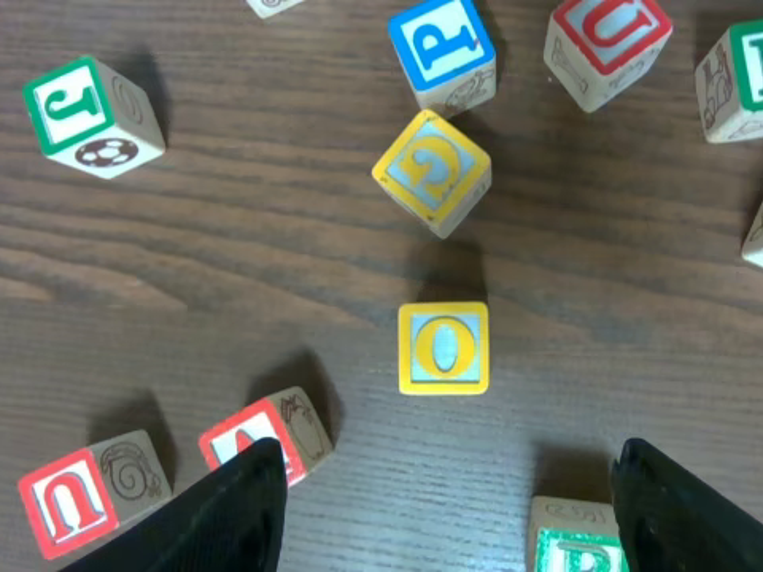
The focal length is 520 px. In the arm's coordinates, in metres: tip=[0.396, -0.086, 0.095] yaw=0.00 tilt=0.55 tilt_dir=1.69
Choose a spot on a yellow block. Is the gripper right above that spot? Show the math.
Yellow block: pixel (453, 375)
Where the gripper would land: (462, 398)
Gap right in the image ~ -0.002 m
Gap up in the image ~ 0.011 m
Image right, in the arm's axes = (cos(yaw), sin(yaw)) = (cos(0.00), sin(0.00)) = (1.000, 0.000)
Image up, in the arm's axes = (-sin(yaw), cos(yaw)) = (0.000, 1.000)
Move = gap right * image right + gap up * image up = -0.002 * (1.000, 0.000) + 0.011 * (0.000, 1.000) = (-0.002, 0.011) m
Target = tip + move = (0.396, -0.086) + (-0.002, 0.011) = (0.394, -0.075) m
Distance to move = sqrt((-0.002)**2 + 0.011**2) = 0.011 m
Lined up (within 0.02 m)? 0.011 < 0.02, so yes
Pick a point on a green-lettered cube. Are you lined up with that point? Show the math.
Green-lettered cube: pixel (574, 545)
Where the gripper would land: (462, 398)
Gap right in the image ~ 0.037 m
Gap up in the image ~ -0.041 m
Image right, in the arm's axes = (cos(yaw), sin(yaw)) = (cos(0.00), sin(0.00)) = (1.000, 0.000)
Image up, in the arm's axes = (-sin(yaw), cos(yaw)) = (0.000, 1.000)
Move = gap right * image right + gap up * image up = 0.037 * (1.000, 0.000) + (-0.041) * (0.000, 1.000) = (0.037, -0.041) m
Target = tip + move = (0.396, -0.086) + (0.037, -0.041) = (0.433, -0.127) m
Distance to move = sqrt(0.037**2 + (-0.041)**2) = 0.055 m
Lined up (within 0.02 m)? 0.055 >= 0.02, so no
